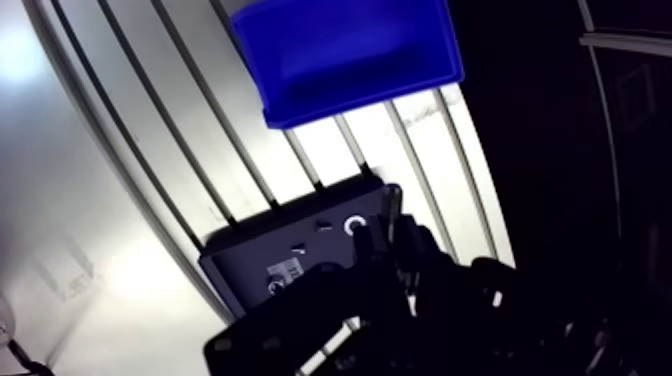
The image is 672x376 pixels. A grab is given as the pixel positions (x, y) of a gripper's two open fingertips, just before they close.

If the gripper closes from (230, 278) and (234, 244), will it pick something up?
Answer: No

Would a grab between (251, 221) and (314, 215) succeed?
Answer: No

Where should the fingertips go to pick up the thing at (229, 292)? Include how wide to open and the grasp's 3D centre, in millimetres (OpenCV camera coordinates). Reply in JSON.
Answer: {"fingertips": [[261, 212], [284, 232]], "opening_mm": 33, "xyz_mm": [-50, 31, 394]}

